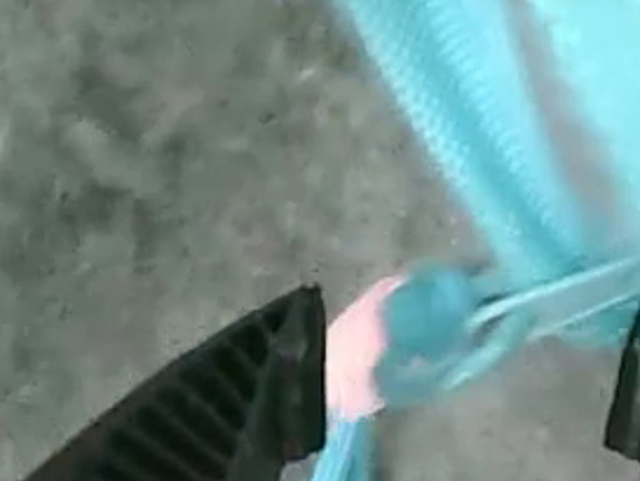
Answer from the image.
depth from camera for the spot at pixel (43, 390)
Report lengths in mm. Digits only.
193

Which is the closer of the two, the spot at pixel (186, 465) or the spot at pixel (538, 423)?
spot at pixel (186, 465)

As seen in the photo, which lies farther from the camera: the spot at pixel (45, 95) or the spot at pixel (144, 409)?
spot at pixel (45, 95)

